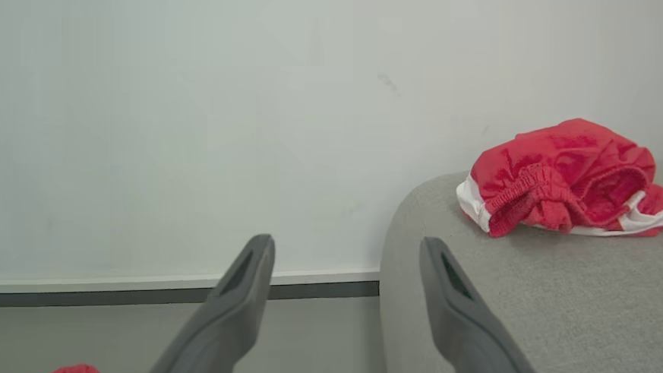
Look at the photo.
Give the depth of pixel [372, 332] relative to the camera.
68.3 cm.

Give the depth of the seat seen at [626, 338] relative to the camera.
22.0 cm.

Give the depth of the garment seen at [566, 178] relative to the camera.
31.5 cm.

